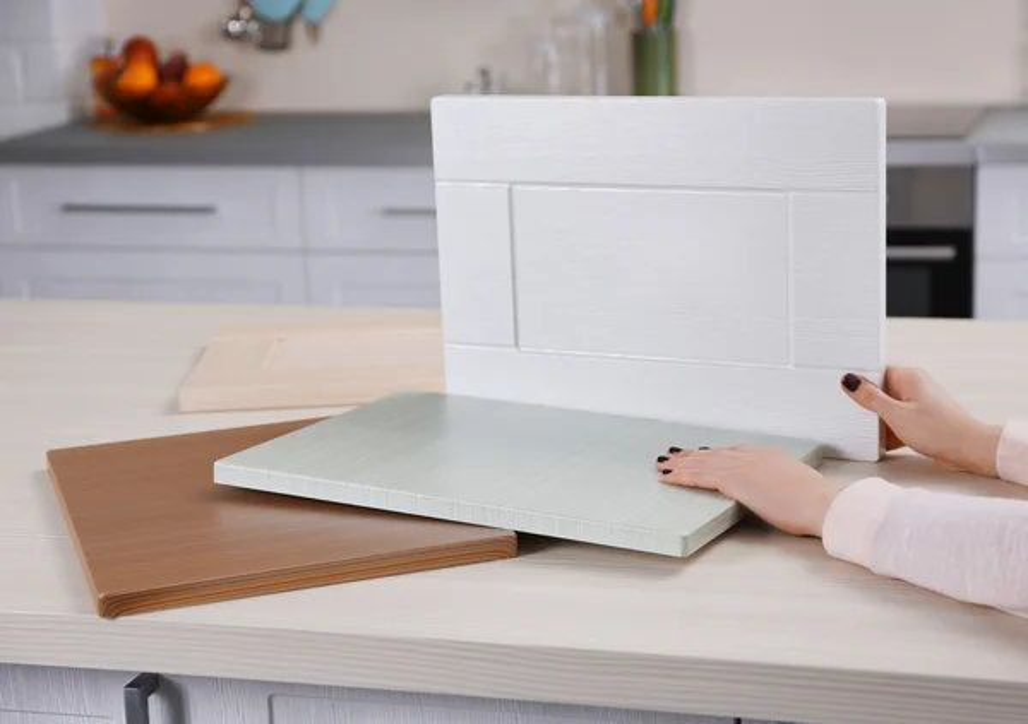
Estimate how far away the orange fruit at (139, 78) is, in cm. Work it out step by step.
Edges: (116, 80), (158, 80)
Physical size: about 9.0 cm
Apparent size = 158 - 116 = 42 px
Focal length: about 1560 px
Distance = focal length * physical size / apparent size = 1560 * 9.0 / 42 = 334.3 cm
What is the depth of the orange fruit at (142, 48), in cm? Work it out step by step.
Edges: (121, 52), (158, 52)
Physical size: about 8.2 cm
Apparent size = 158 - 121 = 37 px
Distance = focal length * physical size / apparent size = 1560 * 8.2 / 37 = 345.7 cm
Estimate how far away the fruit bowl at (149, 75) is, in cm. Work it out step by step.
Edges: (91, 58), (209, 105)
Physical size: about 27.9 cm
Apparent size = sqrt((209 - 91)^2 + (105 - 58)^2) = 127 px
Distance = focal length * physical size / apparent size = 1560 * 27.9 / 127 = 342.7 cm
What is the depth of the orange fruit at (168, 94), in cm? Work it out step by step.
Edges: (148, 97), (183, 97)
Physical size: about 7.5 cm
Apparent size = 183 - 148 = 35 px
Distance = focal length * physical size / apparent size = 1560 * 7.5 / 35 = 334.3 cm
